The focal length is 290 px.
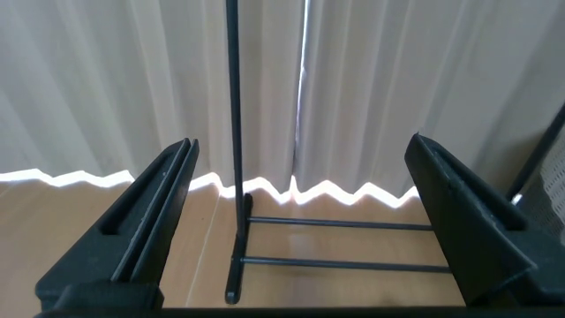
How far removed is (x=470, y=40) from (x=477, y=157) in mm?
406

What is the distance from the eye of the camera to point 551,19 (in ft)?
2.35

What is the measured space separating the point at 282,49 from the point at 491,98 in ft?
2.08

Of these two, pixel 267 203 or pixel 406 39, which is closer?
pixel 406 39

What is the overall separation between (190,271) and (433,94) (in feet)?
2.90

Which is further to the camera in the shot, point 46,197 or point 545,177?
point 46,197

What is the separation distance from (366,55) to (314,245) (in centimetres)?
59.5

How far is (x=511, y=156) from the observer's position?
3.113 feet

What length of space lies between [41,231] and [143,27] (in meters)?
0.72

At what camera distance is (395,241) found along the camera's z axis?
0.94 meters

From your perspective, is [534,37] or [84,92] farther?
[84,92]

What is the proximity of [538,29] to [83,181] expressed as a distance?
1530 millimetres

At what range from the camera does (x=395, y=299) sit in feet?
2.59

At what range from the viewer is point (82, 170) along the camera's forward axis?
110.1cm

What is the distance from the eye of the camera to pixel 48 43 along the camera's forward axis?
0.83 m

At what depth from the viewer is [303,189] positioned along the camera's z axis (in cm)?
107.7

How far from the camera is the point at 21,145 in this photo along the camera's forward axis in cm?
106.2

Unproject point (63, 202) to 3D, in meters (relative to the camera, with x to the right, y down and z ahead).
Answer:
(-0.766, 0.153, 1.013)

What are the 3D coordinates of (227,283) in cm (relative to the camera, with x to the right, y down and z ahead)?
(-14.2, 34.5, 79.5)

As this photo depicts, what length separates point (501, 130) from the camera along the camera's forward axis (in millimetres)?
896

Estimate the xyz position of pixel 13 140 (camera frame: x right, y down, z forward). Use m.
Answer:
(-0.975, -0.070, 1.050)
